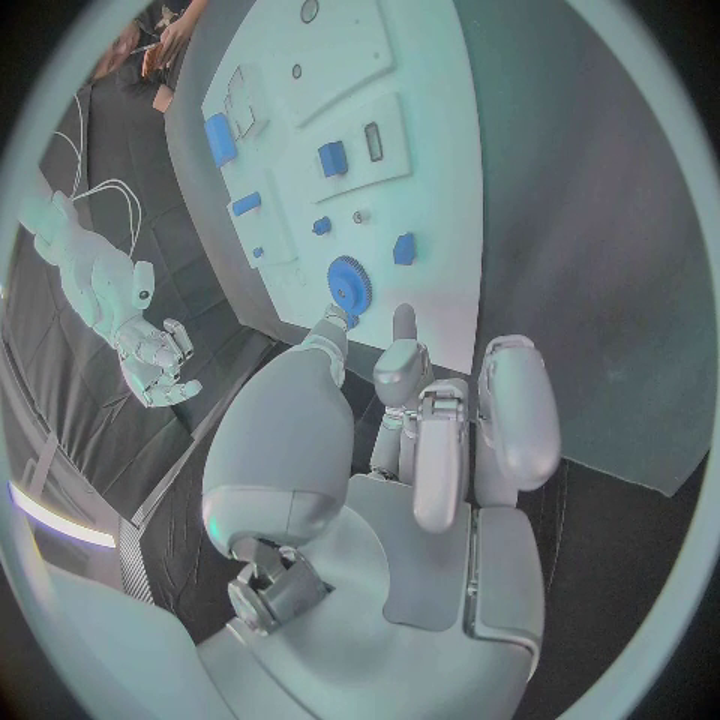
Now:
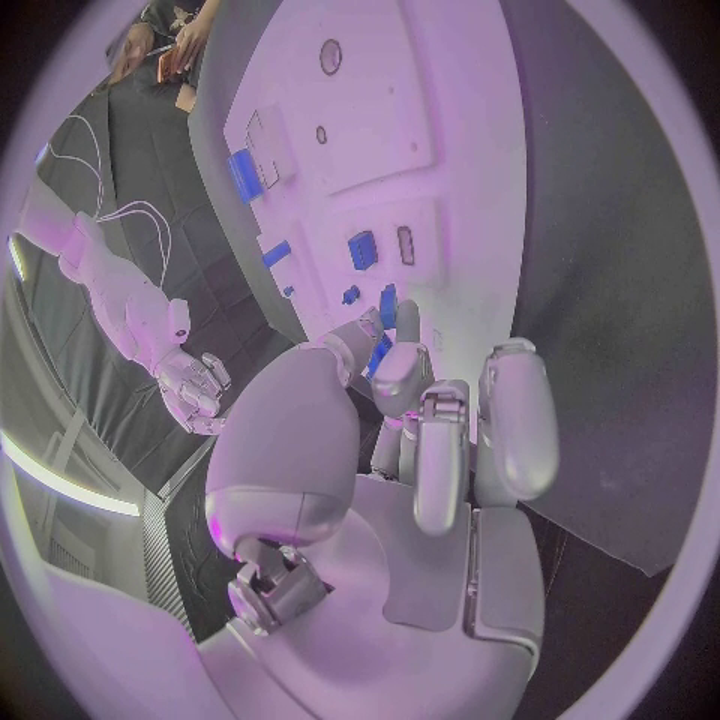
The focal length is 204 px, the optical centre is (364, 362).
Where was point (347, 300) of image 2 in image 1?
[317, 231]
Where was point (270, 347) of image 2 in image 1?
[243, 354]
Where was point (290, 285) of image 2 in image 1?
[259, 246]
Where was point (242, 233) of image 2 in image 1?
[212, 216]
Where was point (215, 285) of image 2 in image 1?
[185, 291]
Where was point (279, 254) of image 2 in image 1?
[249, 205]
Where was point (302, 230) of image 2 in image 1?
[273, 176]
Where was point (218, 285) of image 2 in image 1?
[188, 291]
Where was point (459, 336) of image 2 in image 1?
[434, 229]
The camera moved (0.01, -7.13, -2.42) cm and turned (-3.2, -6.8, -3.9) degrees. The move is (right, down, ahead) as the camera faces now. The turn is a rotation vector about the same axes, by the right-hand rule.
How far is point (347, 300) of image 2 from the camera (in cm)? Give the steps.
Match in image 1: (317, 231)
Lens distortion: too large to triangulate
Depth by eye ≈ 21.6 cm
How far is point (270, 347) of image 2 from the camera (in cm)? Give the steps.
Match in image 1: (243, 354)
Lens distortion: too large to triangulate
Depth by eye ≈ 134.5 cm
